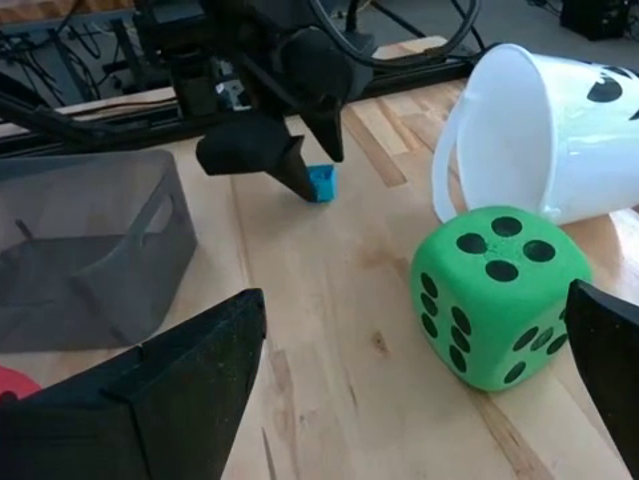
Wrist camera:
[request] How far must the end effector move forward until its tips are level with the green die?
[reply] About 3.7 inches
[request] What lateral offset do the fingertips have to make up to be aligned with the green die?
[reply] Right by 1.8 inches
